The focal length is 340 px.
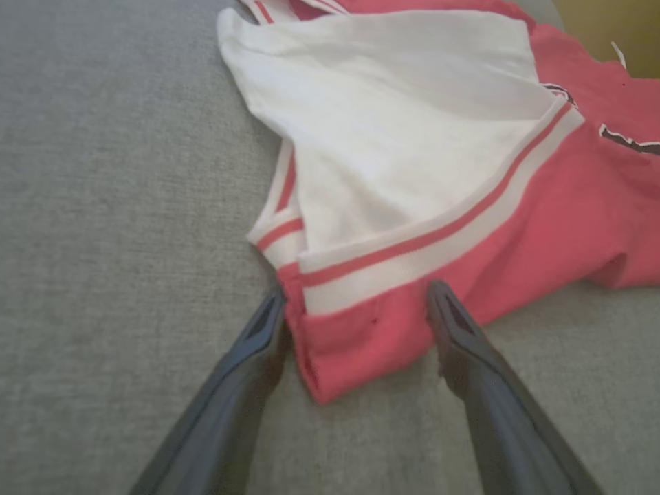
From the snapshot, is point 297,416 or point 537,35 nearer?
point 297,416

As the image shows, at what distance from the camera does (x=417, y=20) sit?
5.57 inches

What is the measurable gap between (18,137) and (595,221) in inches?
7.99

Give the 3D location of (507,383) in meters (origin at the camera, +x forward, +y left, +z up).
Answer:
(0.065, -0.037, -0.028)

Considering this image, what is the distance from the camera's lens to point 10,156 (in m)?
0.10

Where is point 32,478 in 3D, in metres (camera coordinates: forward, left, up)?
(0.070, 0.063, -0.049)

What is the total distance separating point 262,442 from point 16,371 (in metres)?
0.06

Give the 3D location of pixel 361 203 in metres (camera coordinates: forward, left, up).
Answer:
(0.110, -0.011, 0.014)

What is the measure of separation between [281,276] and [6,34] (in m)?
0.13

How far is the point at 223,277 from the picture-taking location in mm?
98

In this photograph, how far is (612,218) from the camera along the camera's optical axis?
0.13 m

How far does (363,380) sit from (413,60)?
0.429 feet

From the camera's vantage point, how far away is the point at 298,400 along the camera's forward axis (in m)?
0.09

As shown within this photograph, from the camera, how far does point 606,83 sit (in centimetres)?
24.8

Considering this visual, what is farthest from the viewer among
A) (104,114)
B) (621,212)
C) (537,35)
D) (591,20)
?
(591,20)

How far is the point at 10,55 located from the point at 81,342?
10.4 cm

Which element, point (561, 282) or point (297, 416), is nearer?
point (297, 416)

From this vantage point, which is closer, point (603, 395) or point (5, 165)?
point (5, 165)

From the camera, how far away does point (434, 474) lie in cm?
9.1

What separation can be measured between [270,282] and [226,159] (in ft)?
0.15

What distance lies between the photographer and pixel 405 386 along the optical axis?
0.10 m

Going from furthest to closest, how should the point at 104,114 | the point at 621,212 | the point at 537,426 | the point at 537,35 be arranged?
the point at 537,35
the point at 621,212
the point at 104,114
the point at 537,426

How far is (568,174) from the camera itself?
140mm
